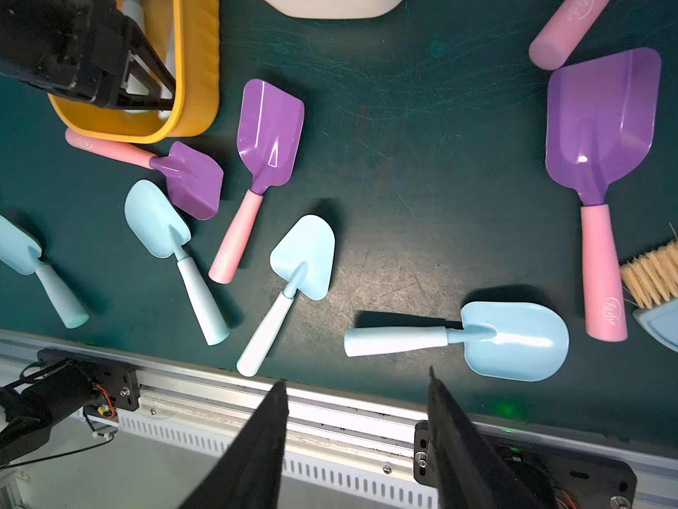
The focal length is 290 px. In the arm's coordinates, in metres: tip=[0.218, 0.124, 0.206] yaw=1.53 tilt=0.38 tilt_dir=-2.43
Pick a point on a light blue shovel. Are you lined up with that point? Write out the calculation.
Light blue shovel: at (494, 339)
Going straight down, the gripper lands at: (405, 257)
Gap right in the image: about 0.086 m
Gap up in the image: about -0.067 m
Image right, in the arm's axes = (cos(yaw), sin(yaw)) = (cos(1.53), sin(1.53)) = (0.041, 0.999)
Image up, in the arm's axes = (-sin(yaw), cos(yaw)) = (-0.999, 0.041)
Move = gap right * image right + gap up * image up = 0.086 * (0.041, 0.999) + (-0.067) * (-0.999, 0.041) = (0.070, 0.083) m
New position = tip + move = (0.218, 0.124) + (0.070, 0.083) = (0.288, 0.207) m
Distance to move = sqrt(0.070^2 + 0.083^2) = 0.109 m
Lined up (within 0.02 m)? 0.109 >= 0.02, so no
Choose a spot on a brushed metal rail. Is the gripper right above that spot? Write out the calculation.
Brushed metal rail: at (341, 414)
Going straight down, the gripper lands at: (405, 257)
Gap right in the image: about -0.070 m
Gap up in the image: about -0.184 m
Image right, in the arm's axes = (cos(yaw), sin(yaw)) = (cos(1.53), sin(1.53)) = (0.041, 0.999)
Image up, in the arm's axes = (-sin(yaw), cos(yaw)) = (-0.999, 0.041)
Move = gap right * image right + gap up * image up = -0.070 * (0.041, 0.999) + (-0.184) * (-0.999, 0.041) = (0.181, -0.077) m
New position = tip + move = (0.218, 0.124) + (0.181, -0.077) = (0.399, 0.047) m
Distance to move = sqrt(0.181^2 + (-0.077)^2) = 0.197 m
Lined up (within 0.02 m)? 0.197 >= 0.02, so no
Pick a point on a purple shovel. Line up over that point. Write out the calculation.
Purple shovel: at (596, 145)
Going straight down, the gripper lands at: (405, 257)
Gap right in the image: about 0.141 m
Gap up in the image: about 0.095 m
Image right, in the arm's axes = (cos(yaw), sin(yaw)) = (cos(1.53), sin(1.53)) = (0.041, 0.999)
Image up, in the arm's axes = (-sin(yaw), cos(yaw)) = (-0.999, 0.041)
Move = gap right * image right + gap up * image up = 0.141 * (0.041, 0.999) + 0.095 * (-0.999, 0.041) = (-0.089, 0.145) m
New position = tip + move = (0.218, 0.124) + (-0.089, 0.145) = (0.129, 0.269) m
Distance to move = sqrt((-0.089)^2 + 0.145^2) = 0.170 m
Lined up to begin with (within 0.02 m)? 0.170 >= 0.02, so no
